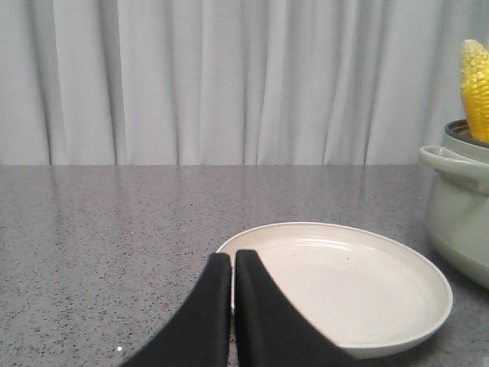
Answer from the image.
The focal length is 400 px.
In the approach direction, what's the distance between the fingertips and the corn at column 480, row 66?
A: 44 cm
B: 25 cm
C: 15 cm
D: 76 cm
B
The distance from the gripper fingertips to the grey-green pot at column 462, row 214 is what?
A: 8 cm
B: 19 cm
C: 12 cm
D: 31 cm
D
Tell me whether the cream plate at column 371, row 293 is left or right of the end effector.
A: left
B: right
B
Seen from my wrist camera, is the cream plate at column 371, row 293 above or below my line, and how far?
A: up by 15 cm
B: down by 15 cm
B
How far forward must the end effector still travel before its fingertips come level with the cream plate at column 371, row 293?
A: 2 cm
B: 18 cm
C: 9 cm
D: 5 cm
B
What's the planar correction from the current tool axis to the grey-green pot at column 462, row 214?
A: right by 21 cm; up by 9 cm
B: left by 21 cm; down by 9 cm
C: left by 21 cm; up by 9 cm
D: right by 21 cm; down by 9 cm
D
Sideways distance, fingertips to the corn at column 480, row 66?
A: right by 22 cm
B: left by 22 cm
A
